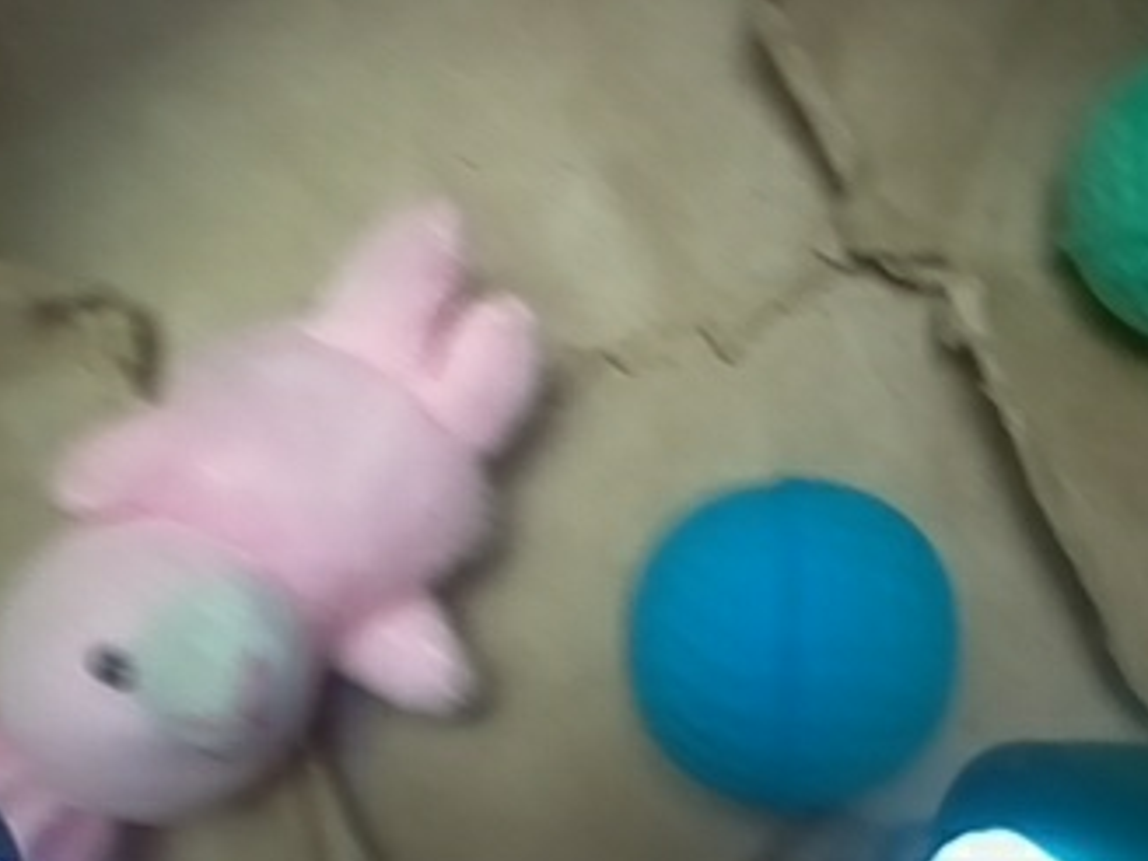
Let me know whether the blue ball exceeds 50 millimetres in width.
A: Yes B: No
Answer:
B
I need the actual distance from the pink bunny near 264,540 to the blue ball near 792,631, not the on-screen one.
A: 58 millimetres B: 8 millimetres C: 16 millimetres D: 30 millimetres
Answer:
A
